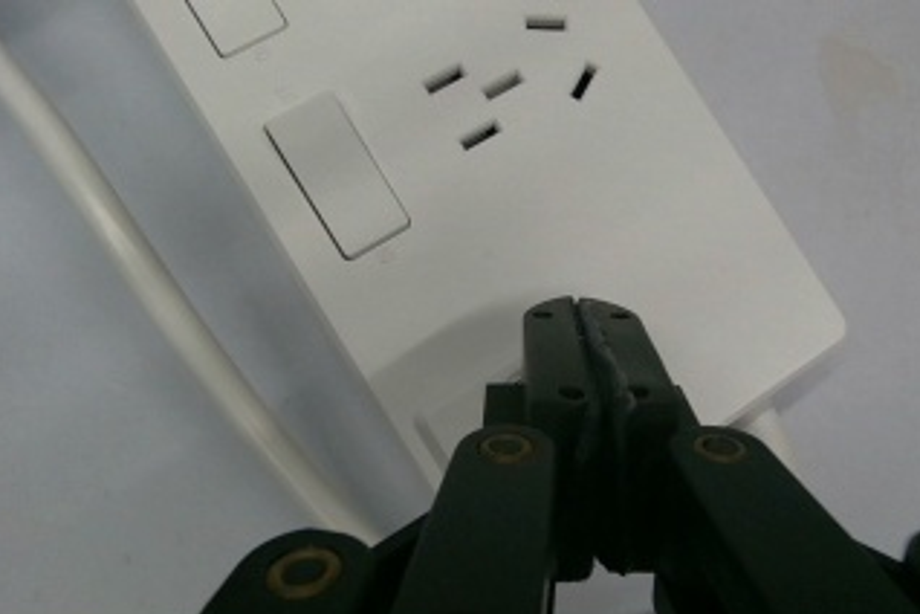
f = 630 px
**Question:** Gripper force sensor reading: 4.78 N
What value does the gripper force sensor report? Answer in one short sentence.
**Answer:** The gripper force sensor reads 4.78 N.

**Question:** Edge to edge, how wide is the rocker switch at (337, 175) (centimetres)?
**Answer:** 1.3

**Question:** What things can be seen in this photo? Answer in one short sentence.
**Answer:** A white power strip with switches and socket slots, a white cable, and a dark robot gripper are in view.

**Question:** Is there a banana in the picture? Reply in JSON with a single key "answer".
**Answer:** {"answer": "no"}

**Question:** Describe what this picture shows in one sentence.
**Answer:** A dark gripper with closed jaws is positioned over a white power strip lying on a pale grey surface, with a white cable to the left.

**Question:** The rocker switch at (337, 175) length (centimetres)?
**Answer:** 2.9

